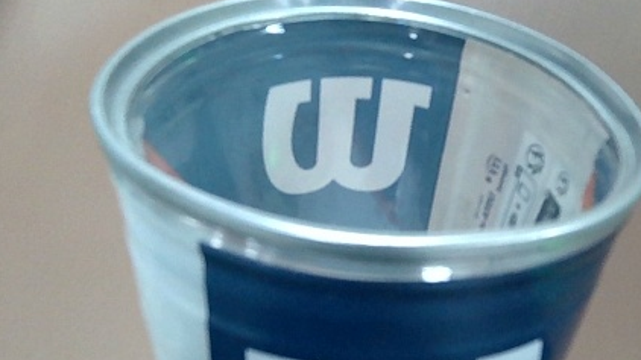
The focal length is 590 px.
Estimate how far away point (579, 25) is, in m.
0.362
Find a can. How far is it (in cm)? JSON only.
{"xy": [377, 187], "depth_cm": 13.7}
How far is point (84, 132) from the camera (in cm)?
35.4
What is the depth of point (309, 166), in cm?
13.2
